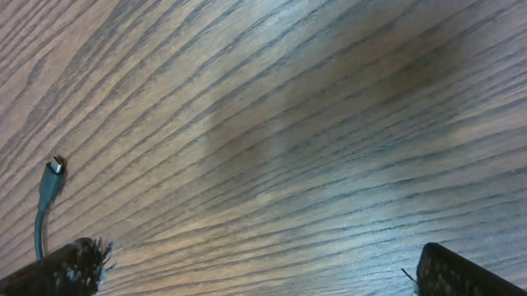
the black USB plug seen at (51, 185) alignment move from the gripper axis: Left: 13.5 cm, down: 3.9 cm
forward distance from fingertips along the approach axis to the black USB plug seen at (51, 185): 9.9 cm
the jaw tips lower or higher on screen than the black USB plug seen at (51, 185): Lower
